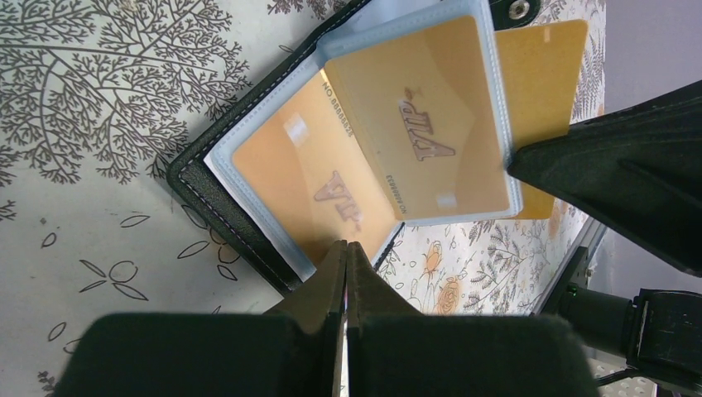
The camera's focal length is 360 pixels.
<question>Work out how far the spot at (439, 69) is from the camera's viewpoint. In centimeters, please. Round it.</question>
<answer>12 cm.</answer>
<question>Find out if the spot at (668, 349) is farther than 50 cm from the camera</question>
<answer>Nope.</answer>
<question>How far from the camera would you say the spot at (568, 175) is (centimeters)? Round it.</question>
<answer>13 cm.</answer>
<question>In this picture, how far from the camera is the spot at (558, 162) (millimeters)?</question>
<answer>131 mm.</answer>
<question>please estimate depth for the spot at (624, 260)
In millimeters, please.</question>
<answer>643 mm.</answer>
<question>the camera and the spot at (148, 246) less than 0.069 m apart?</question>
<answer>Nope.</answer>
